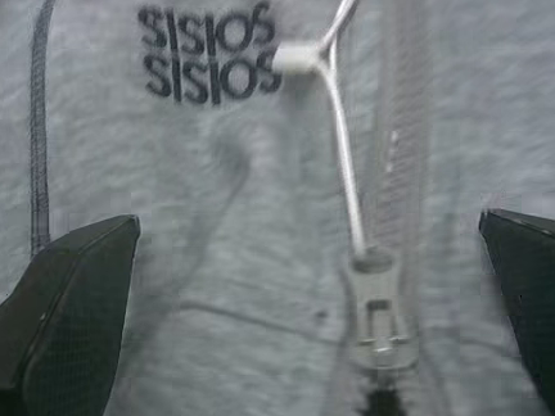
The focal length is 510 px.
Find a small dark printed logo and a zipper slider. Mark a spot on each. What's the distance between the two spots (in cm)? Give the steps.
Small dark printed logo: pixel (204, 58), depth ≈ 12.9 cm
Zipper slider: pixel (387, 340), depth ≈ 9.4 cm
Difference in the image plane ≈ 7.2 cm
Depth difference = 12.9 − 9.4 = 3.5 cm
Total distance = √(difference in the image plane² + depth difference²) = √(7.2² + 3.5²) = 8.0 cm
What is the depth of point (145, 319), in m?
0.101
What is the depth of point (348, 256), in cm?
10.5
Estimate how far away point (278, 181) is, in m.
0.114
